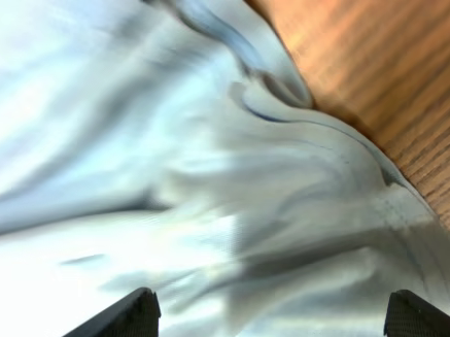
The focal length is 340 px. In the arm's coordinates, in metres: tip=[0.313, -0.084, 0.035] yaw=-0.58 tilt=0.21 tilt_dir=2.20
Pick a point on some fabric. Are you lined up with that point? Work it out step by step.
Fabric: at (152, 170)
Going straight down, the gripper lands at: (295, 227)
Error right in the picture ≈ -0.063 m
Error up in the picture ≈ 0.021 m
Picture right, in the arm's axes = (cos(yaw), sin(yaw)) = (cos(-0.58), sin(-0.58)) = (0.836, -0.548)
Picture up, in the arm's axes = (-sin(yaw), cos(yaw)) = (0.548, 0.836)
Move = error right × picture right + error up × picture up = -0.063 × (0.836, -0.548) + 0.021 × (0.548, 0.836) = (-0.041, 0.052) m
Target = tip + move = (0.313, -0.084) + (-0.041, 0.052) = (0.272, -0.032) m
Length of the move = √((-0.041)² + 0.052²) = 0.066 m
Lined up (within 0.02 m)? 0.066 ≥ 0.02, so no
